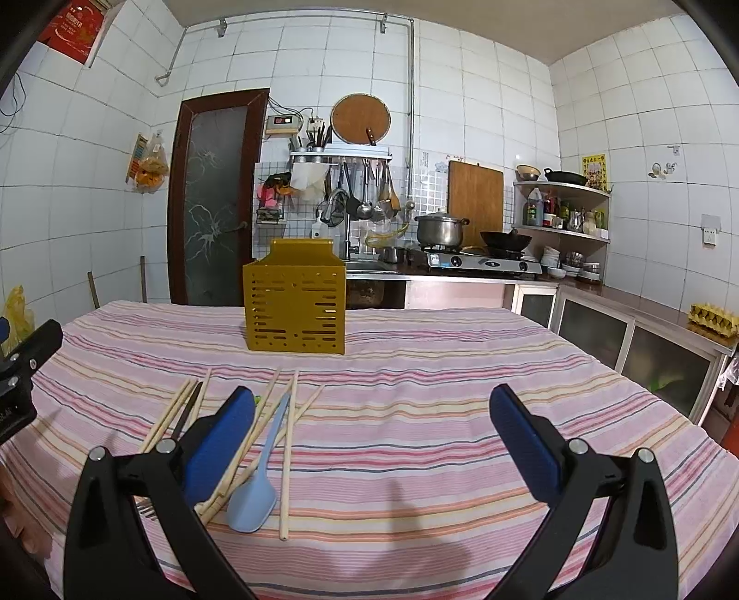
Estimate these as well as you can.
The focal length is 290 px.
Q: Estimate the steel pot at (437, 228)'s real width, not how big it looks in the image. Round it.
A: 9in.
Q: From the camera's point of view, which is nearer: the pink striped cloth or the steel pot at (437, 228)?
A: The pink striped cloth.
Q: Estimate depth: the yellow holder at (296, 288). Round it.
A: 16in.
